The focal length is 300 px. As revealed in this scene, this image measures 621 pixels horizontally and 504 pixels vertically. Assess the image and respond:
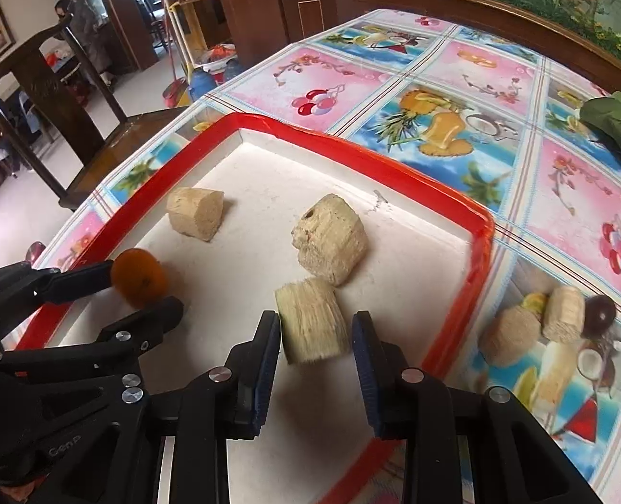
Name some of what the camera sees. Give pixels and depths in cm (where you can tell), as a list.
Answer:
- orange [139, 277]: 13.9 cm
- red-rimmed white tray [363, 147]
- dark fruit [600, 308]

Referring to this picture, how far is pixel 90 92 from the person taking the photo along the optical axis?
2.463 m

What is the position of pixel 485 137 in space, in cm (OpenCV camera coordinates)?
(14.2, -9.2, 19.5)

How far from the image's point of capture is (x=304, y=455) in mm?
109

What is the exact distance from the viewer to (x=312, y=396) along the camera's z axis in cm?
12.3

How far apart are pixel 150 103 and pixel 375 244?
2.483 m

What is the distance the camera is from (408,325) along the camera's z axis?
133 mm

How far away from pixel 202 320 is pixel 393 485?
5.00 inches

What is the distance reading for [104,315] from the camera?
6.19 inches

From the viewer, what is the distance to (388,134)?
207 millimetres

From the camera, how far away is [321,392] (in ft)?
0.405

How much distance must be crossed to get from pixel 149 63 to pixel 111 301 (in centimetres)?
370.8

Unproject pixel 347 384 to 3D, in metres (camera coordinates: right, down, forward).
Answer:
(0.016, 0.060, 0.124)

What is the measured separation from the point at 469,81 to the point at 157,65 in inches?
135.71

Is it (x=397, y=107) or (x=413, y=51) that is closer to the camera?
(x=397, y=107)

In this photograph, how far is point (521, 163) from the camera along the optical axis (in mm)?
178

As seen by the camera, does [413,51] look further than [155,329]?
Yes

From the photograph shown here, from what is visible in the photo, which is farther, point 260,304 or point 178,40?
point 178,40
